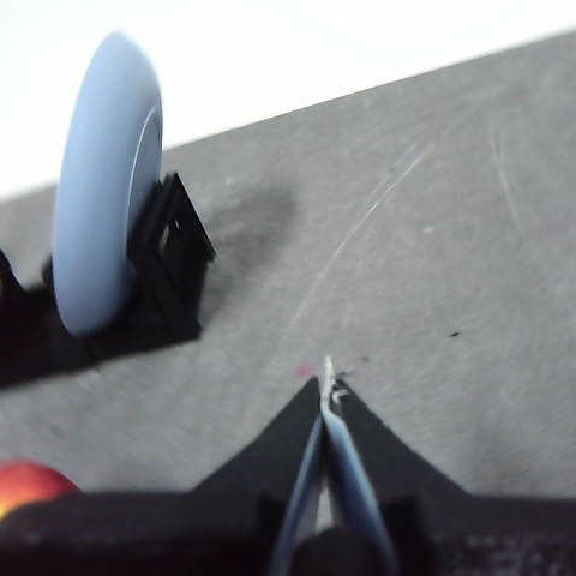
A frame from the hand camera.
1. left or right for the blue plate @ (101, 180)
Going by the photo, left.
2. Along the approach axis only, how far from the fingertips to the blue plate @ (101, 180)?
Roughly 7.2 inches ahead of the tips.
3. Does pointing the jaws straight at the blue plate @ (101, 180) require an upward or a downward shift in the gripper camera image?
Needs to go up.
